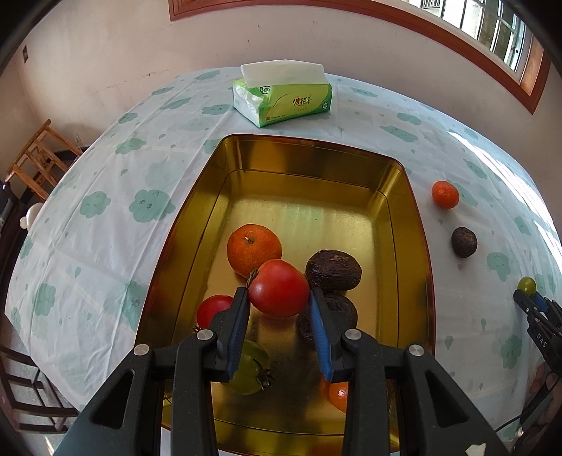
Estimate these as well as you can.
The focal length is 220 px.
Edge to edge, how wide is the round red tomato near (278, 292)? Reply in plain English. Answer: Best guess: 3.2cm.
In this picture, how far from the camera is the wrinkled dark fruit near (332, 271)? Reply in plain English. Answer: About 14.4cm from the camera.
